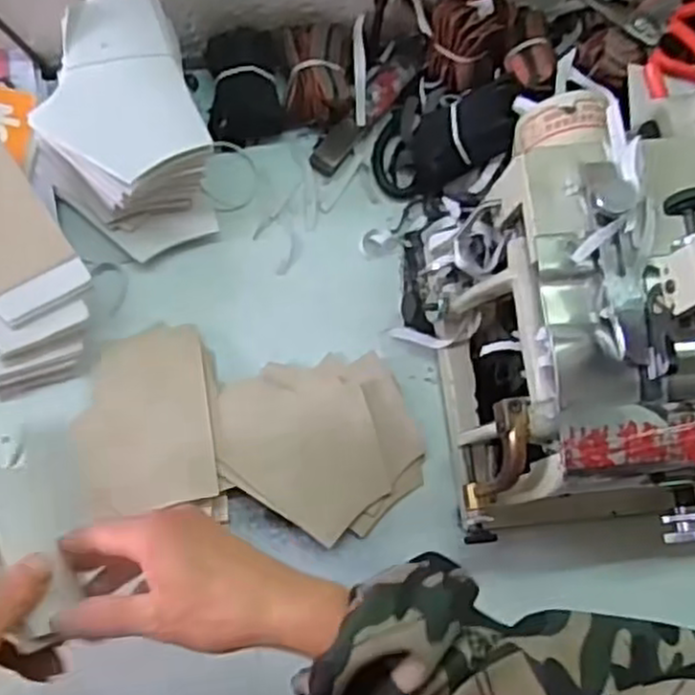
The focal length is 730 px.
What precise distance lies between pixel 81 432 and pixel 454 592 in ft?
1.04

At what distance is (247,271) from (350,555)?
24.5cm

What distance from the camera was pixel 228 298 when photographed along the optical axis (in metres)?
0.60

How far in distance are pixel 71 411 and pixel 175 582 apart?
276mm

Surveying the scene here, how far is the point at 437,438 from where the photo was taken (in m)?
0.59

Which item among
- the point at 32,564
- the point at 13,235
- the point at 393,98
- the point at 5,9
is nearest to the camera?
the point at 32,564

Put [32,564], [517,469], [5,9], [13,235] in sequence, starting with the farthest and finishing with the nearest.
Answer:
[5,9], [13,235], [517,469], [32,564]

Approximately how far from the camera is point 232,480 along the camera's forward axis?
536 millimetres

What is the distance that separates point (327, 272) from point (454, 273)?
102mm

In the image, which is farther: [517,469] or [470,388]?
[470,388]

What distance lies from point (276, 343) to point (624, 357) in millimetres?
256

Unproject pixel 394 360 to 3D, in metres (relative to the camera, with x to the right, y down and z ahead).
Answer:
(0.036, 0.014, 0.612)

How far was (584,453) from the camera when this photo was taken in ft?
1.52

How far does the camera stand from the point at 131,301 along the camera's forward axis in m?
0.59

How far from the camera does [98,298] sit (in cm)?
58.3

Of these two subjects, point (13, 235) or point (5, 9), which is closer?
point (13, 235)

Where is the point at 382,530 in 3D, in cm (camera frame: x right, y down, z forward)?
(2.7, 14.5, 56.2)

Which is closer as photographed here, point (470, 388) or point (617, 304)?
point (617, 304)

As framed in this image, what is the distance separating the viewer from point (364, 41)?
26.00 inches

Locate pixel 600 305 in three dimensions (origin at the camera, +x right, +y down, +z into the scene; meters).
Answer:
(0.155, -0.021, 0.489)

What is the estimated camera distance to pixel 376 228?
0.65 m

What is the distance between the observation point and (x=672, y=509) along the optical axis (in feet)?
1.88

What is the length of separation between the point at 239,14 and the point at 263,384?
0.29m
